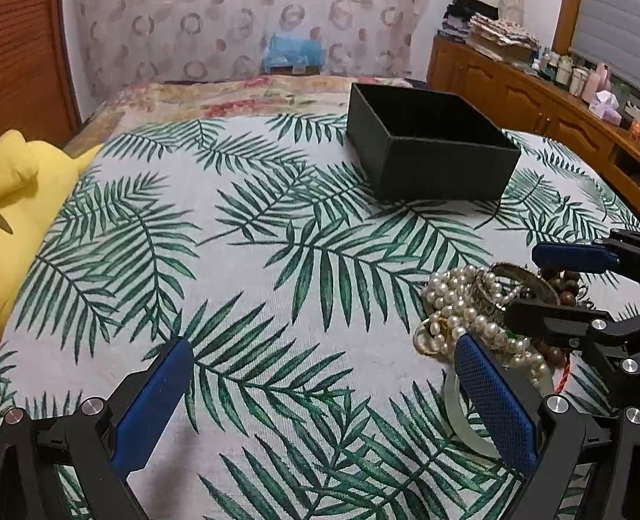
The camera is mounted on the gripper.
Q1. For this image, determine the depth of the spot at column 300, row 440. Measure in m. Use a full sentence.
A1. The z-distance from the camera to the spot at column 300, row 440 is 0.134 m.

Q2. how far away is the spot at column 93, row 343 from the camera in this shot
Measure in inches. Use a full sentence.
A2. Relative to the camera, the spot at column 93, row 343 sits at a depth of 5.9 in.

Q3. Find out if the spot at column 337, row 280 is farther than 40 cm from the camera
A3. No.

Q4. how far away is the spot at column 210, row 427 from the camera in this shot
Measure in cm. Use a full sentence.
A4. In this image, the depth of the spot at column 210, row 427 is roughly 13.3 cm.

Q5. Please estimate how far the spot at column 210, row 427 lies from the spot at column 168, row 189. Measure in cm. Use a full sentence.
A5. A string stretched from the spot at column 210, row 427 to the spot at column 168, row 189 would measure 19.6 cm.

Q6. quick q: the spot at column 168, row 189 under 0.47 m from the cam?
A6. Yes.

